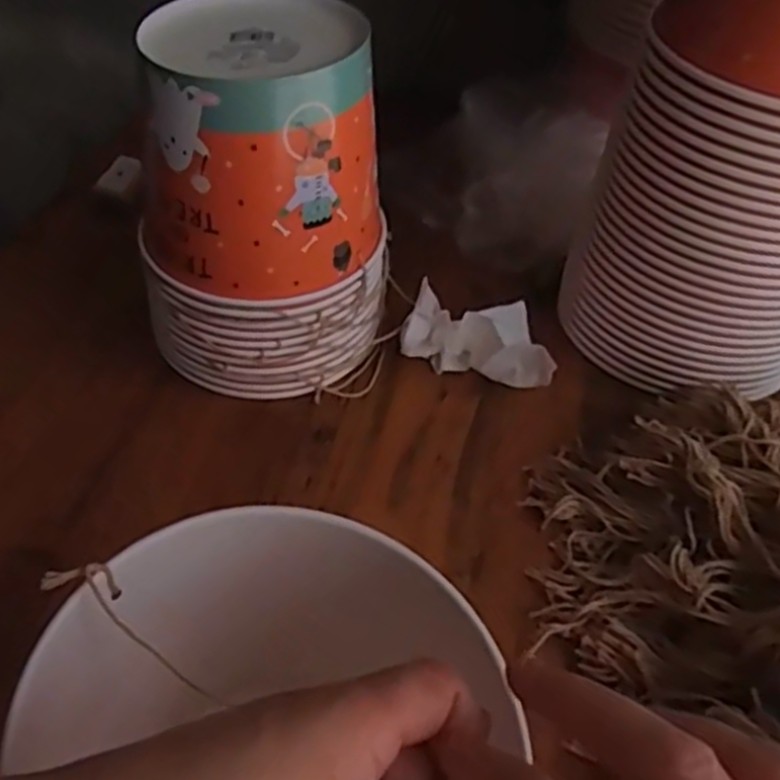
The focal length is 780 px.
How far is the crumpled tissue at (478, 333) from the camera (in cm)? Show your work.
Edges: (401, 329), (556, 366)
Actual size: about 10.9 cm
Size in the image = sqrt((556 - 401)^2 + (366 - 329)^2) = 159 px
Distance from the camera = focal length * actual size / size in the image = 780 * 10.9 / 159 = 53.5 cm
